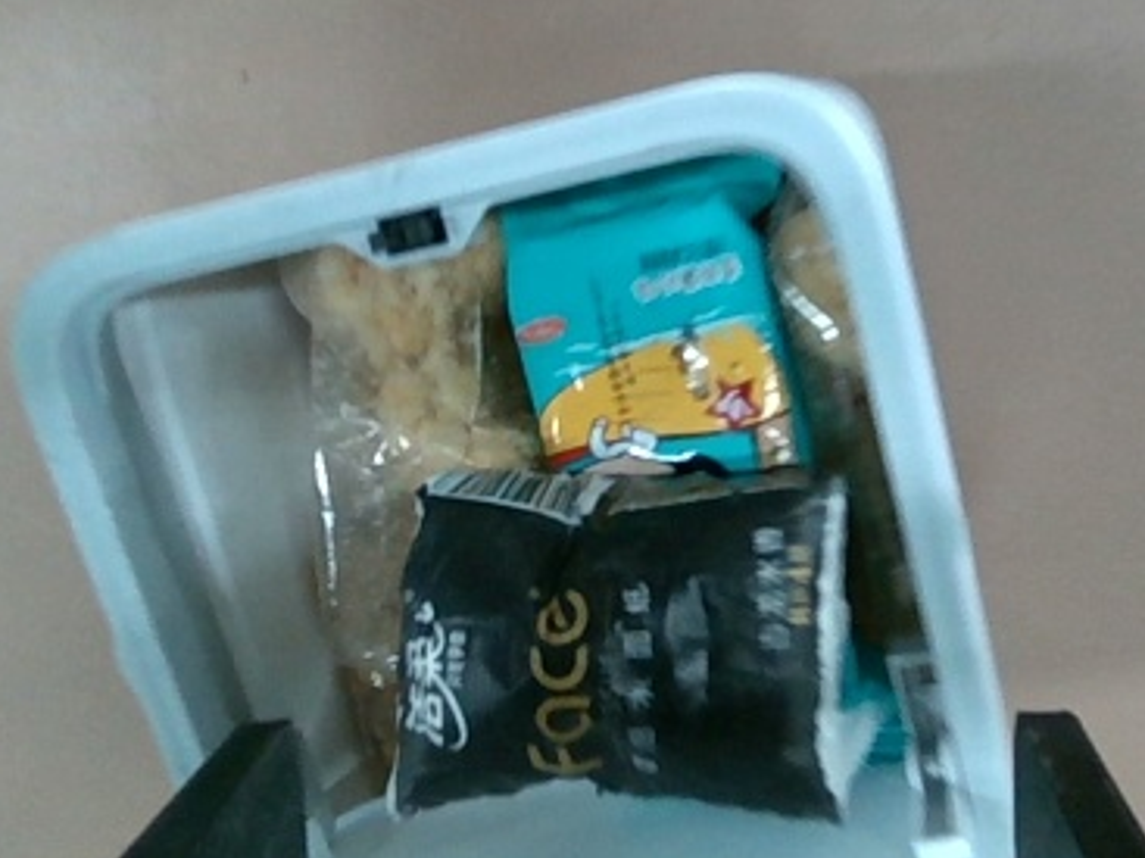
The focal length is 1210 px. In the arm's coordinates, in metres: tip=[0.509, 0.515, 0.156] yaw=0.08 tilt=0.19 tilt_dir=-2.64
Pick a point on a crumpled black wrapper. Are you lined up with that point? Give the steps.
Crumpled black wrapper: pixel (625, 644)
Spot straight below the gripper: (699, 646)
Error right in the picture ~ -0.012 m
Error up in the picture ~ -0.002 m
Picture right, in the arm's axes = (cos(yaw), sin(yaw)) = (cos(0.08), sin(0.08)) = (0.997, 0.080)
Picture up, in the arm's axes = (-sin(yaw), cos(yaw)) = (-0.080, 0.997)
Move = error right * picture right + error up * picture up = -0.012 * (0.997, 0.080) + (-0.002) * (-0.080, 0.997) = (-0.012, -0.003) m
Goal = tip + move = (0.509, 0.515) + (-0.012, -0.003) = (0.497, 0.512) m
Distance to move = sqrt((-0.012)**2 + (-0.003)**2) = 0.012 m
Lined up (within 0.02 m)? 0.012 < 0.02, so yes
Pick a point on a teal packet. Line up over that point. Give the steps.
Teal packet: pixel (653, 344)
Spot straight below the gripper: (699, 646)
Error right in the picture ~ -0.013 m
Error up in the picture ~ 0.041 m
Picture right, in the arm's axes = (cos(yaw), sin(yaw)) = (cos(0.08), sin(0.08)) = (0.997, 0.080)
Picture up, in the arm's axes = (-sin(yaw), cos(yaw)) = (-0.080, 0.997)
Move = error right * picture right + error up * picture up = -0.013 * (0.997, 0.080) + 0.041 * (-0.080, 0.997) = (-0.016, 0.040) m
Goal = tip + move = (0.509, 0.515) + (-0.016, 0.040) = (0.493, 0.555) m
Distance to move = sqrt((-0.016)**2 + 0.040**2) = 0.043 m
Lined up before moving (within 0.02 m)? 0.043 >= 0.02, so no
